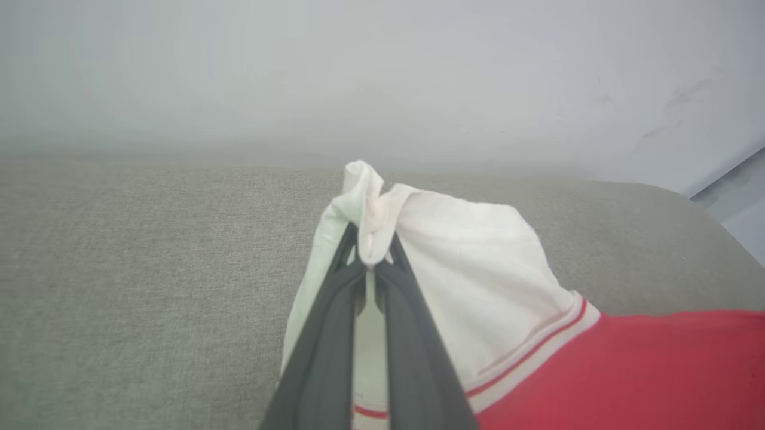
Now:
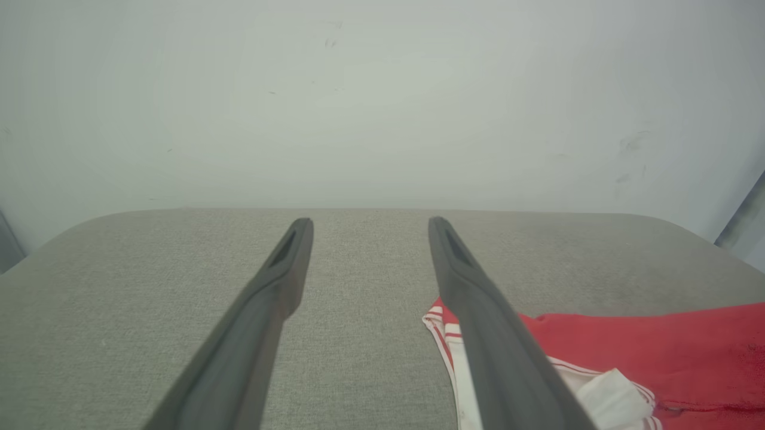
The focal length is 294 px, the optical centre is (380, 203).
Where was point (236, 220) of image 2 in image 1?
[125, 199]
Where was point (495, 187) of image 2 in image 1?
[536, 148]
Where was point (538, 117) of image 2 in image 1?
[636, 62]
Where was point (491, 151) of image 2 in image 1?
[554, 99]
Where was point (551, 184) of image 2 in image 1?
[602, 153]
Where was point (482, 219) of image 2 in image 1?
[540, 227]
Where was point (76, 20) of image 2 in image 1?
out of view
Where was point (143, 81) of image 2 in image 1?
out of view
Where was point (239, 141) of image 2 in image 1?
[141, 17]
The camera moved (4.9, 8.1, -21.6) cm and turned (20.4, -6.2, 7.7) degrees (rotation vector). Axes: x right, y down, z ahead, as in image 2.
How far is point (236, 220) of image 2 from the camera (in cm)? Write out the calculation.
Same point in image 1: (125, 199)
Lens distortion: small
Without the rotation = (125, 199) rotated by (-20.4, 6.2, -7.7) degrees = (168, 336)
Parallax in y = 336 - 220 = 116 px
Pixels from centre = 336 - 203 = 133 px
Depth = (focal length × move down - pixels from centre × move ahead) / parallax = (294 × 8.1 - 133 × (-21.6)) / 116 = (2381.4 - (-2872.8)) / 116 = 5254.2 / 116 = 45.3 cm
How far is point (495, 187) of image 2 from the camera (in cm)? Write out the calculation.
Same point in image 1: (536, 148)
Lens distortion: small
Without the rotation = (536, 148) rotated by (-20.4, 6.2, -7.7) degrees = (574, 230)
Parallax in x = 574 - 495 = 79 px
Pixels from centre = 574 - 380 = 194 px
Depth = (focal length × move right - pixels from centre × move ahead) / parallax = (294 × 4.9 - 194 × (-21.6)) / 79 = (1440.6 - (-4190.4)) / 79 = 5631 / 79 = 71.3 cm
